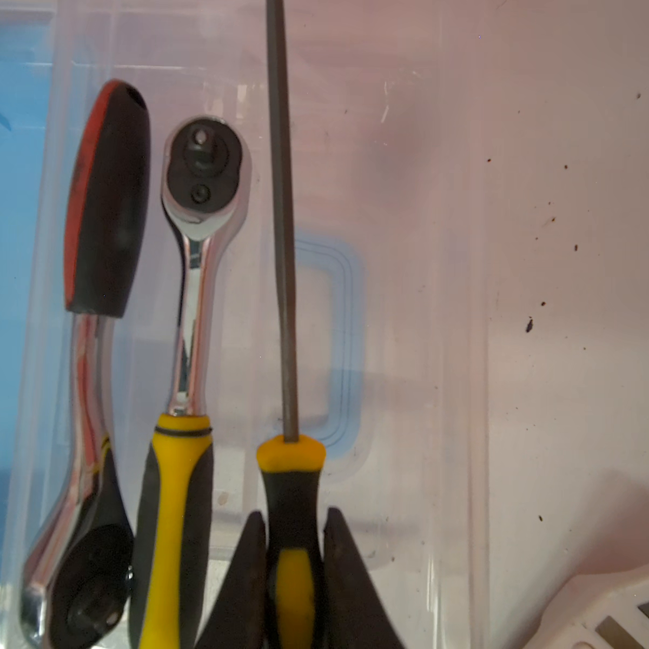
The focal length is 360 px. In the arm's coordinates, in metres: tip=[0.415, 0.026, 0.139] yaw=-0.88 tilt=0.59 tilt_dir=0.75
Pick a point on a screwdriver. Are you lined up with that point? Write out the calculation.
Screwdriver: pixel (298, 591)
Going straight down, the gripper lands at: (285, 531)
Gap right in the image ≈ 0.003 m
Gap up in the image ≈ -0.004 m
Image right, in the arm's axes = (cos(yaw), sin(yaw)) = (cos(-0.88), sin(-0.88)) = (0.637, -0.771)
Image up, in the arm's axes = (-sin(yaw), cos(yaw)) = (0.771, 0.637)
Move = gap right × image right + gap up × image up = 0.003 × (0.637, -0.771) + (-0.004) × (0.771, 0.637) = (-0.001, -0.005) m
Goal = tip + move = (0.415, 0.026) + (-0.001, -0.005) = (0.414, 0.021) m
Length of the move = √((-0.001)² + (-0.005)²) = 0.005 m
Lined up (within 0.02 m)? 0.005 < 0.02, so yes
